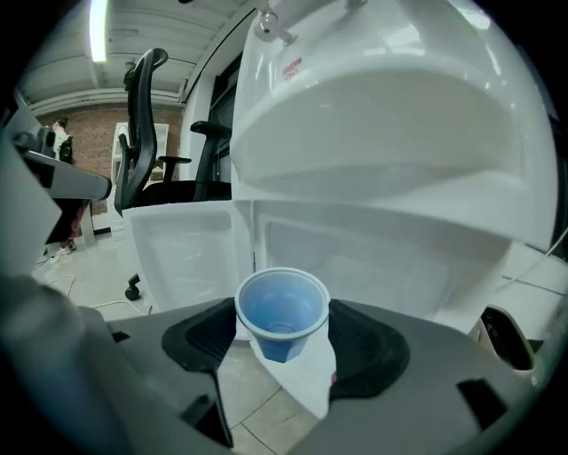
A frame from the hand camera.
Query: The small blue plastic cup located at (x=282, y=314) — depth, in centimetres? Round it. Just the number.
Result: 10
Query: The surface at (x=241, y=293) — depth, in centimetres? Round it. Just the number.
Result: 9
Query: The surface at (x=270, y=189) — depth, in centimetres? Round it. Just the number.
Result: 11
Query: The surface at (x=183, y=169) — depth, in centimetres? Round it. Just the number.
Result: 173
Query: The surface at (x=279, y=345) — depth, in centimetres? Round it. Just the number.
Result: 7
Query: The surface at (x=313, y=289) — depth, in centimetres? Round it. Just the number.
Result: 10
